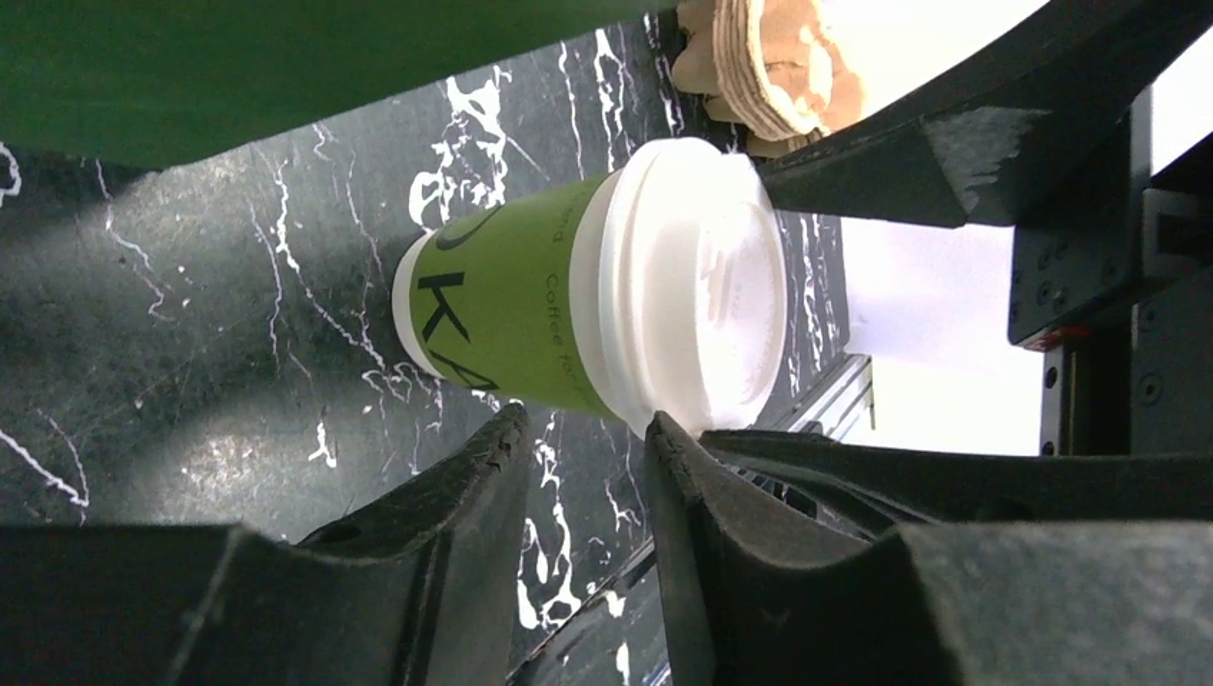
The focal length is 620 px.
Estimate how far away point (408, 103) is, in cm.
22.8
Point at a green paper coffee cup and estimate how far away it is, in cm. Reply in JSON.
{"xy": [591, 299], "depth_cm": 14.9}
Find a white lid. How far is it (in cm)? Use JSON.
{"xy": [693, 277], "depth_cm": 14.0}
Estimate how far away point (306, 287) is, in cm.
19.8
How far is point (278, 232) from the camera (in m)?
0.19
